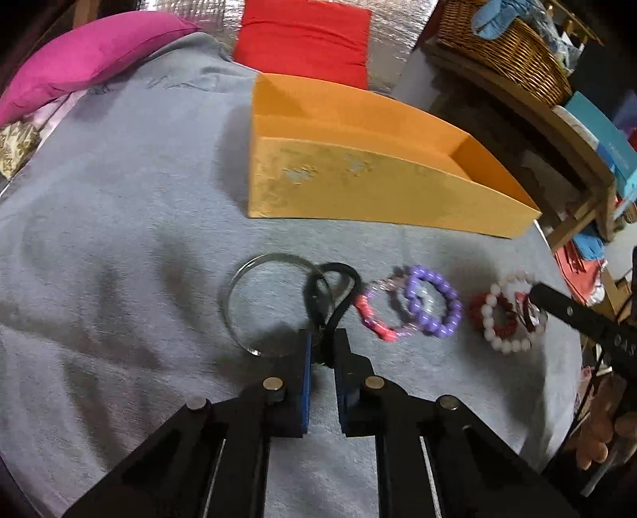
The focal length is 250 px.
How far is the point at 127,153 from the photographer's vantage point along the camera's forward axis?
6.78 inches

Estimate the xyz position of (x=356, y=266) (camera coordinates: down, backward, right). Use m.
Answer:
(-0.004, -0.165, 0.026)

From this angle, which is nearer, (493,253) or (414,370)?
(414,370)

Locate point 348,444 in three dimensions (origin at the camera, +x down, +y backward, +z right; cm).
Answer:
(9.0, -10.5, 1.6)

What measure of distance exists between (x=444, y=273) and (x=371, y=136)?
0.225 m

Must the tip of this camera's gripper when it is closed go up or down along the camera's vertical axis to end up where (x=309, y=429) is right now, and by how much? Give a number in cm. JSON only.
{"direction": "down", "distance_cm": 4.4}

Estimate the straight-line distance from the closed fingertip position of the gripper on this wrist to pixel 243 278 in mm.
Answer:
56

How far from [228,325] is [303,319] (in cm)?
4.3

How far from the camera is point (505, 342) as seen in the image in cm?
15.3

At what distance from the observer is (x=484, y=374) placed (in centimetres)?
14.4

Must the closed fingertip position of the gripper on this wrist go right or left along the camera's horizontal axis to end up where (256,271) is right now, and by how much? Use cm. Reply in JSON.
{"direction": "left", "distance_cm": 3.7}

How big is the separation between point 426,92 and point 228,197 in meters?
1.073

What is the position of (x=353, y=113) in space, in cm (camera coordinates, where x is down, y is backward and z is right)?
(-21.8, -28.0, 4.8)

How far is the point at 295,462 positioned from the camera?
9.5cm

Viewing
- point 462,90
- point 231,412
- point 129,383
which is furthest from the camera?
point 462,90

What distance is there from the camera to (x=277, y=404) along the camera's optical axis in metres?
0.073

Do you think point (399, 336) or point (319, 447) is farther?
point (399, 336)

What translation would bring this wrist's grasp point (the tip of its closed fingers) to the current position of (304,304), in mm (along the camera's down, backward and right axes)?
(-16, -12, -8)

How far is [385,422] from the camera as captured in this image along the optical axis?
6.1 cm

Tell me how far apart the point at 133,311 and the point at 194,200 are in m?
0.094

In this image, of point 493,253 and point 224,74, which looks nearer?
point 493,253

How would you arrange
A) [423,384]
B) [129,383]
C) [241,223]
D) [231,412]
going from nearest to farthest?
1. [231,412]
2. [129,383]
3. [423,384]
4. [241,223]

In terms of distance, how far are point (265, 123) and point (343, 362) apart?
27.5 centimetres

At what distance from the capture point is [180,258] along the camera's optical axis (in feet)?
0.446

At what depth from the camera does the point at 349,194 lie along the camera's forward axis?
0.159 meters

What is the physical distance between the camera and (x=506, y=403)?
135mm

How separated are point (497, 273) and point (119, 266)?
33.9 cm
